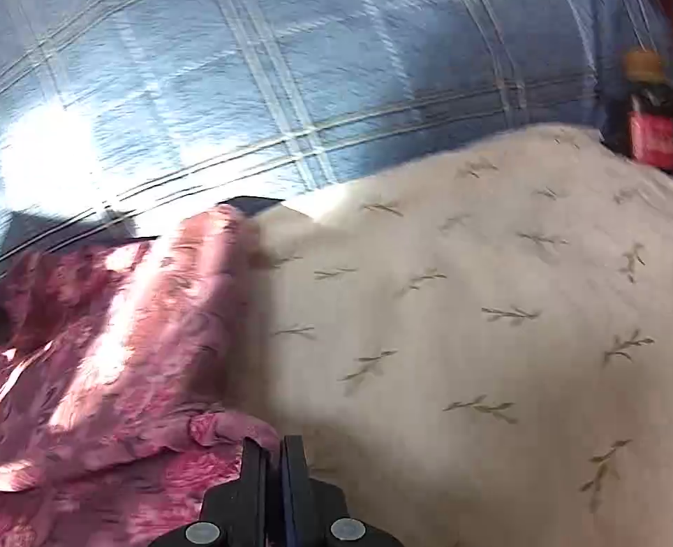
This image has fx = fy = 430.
Q1. Who is nearer to the camera, the surface at (176,372) or the surface at (422,28)? Answer in a sentence.
A1. In the comparison between the surface at (176,372) and the surface at (422,28), the closer to the camera is the surface at (176,372).

Q2. How far does the surface at (532,145) sit from the surface at (368,538) in meters? Answer in a sentence.
A2. The actual distance between the surface at (368,538) and the surface at (532,145) is close to 0.257 meters.

Q3. How far from the camera would you say the surface at (61,32) is in meters? Answer in a sentence.
A3. The z-distance from the camera to the surface at (61,32) is 0.230 meters.

Q4. How far into the scene is the surface at (368,538), counting from the camera in meters? Answer in a sentence.
A4. From the viewpoint of this photo, the surface at (368,538) is 0.073 meters away.

Q5. Quick one: depth of the surface at (98,268) in meters? Answer in a sentence.
A5. From where the picture was taken, the surface at (98,268) is about 0.281 meters away.

Q6. In this picture, how far from the camera is the surface at (453,114) in meters? Answer in a sentence.
A6. The distance between the camera and the surface at (453,114) comes out to 0.261 meters.

Q7. Determine whether the surface at (532,145) is located at a distance greater than 0.2 meters from the camera. (Y/N)
A7. Y

